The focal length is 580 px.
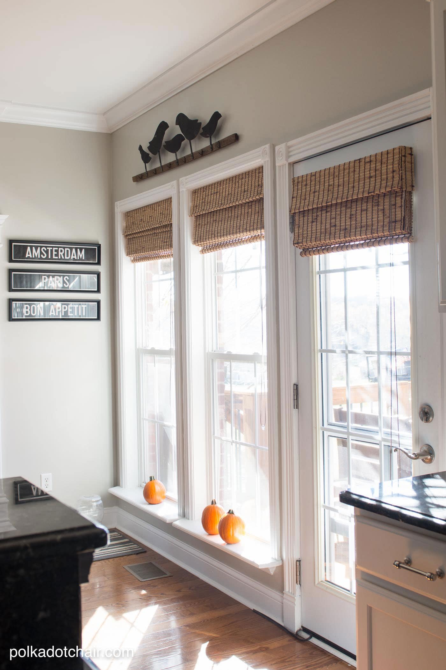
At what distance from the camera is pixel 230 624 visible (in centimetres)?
270

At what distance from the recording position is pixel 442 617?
135cm

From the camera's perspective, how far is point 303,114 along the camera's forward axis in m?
2.54

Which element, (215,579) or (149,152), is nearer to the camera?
(215,579)

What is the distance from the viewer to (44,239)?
3977 millimetres

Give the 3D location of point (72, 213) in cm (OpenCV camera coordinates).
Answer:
(-106, -85, 409)

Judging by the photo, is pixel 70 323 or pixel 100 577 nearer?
pixel 100 577

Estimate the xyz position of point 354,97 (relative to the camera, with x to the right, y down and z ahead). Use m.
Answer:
(0.52, -0.94, 2.30)

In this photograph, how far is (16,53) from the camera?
309 centimetres

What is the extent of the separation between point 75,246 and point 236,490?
2058mm

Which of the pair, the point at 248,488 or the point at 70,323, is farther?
the point at 70,323

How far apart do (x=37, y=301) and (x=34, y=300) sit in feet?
0.06

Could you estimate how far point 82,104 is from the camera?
12.8 ft

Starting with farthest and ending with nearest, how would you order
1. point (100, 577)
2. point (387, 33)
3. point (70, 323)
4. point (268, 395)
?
point (70, 323) > point (100, 577) > point (268, 395) > point (387, 33)

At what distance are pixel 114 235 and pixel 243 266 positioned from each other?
1.47m

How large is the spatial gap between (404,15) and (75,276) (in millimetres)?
2720

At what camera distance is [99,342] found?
418 centimetres

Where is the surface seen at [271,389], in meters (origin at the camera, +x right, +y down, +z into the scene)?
(0.23, 0.26, 2.73)

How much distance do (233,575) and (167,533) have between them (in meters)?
0.75

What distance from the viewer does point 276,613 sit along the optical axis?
2.71 meters

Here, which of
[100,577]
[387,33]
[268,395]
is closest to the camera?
[387,33]

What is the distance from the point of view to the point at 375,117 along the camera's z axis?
219 centimetres

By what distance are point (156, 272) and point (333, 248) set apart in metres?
1.83
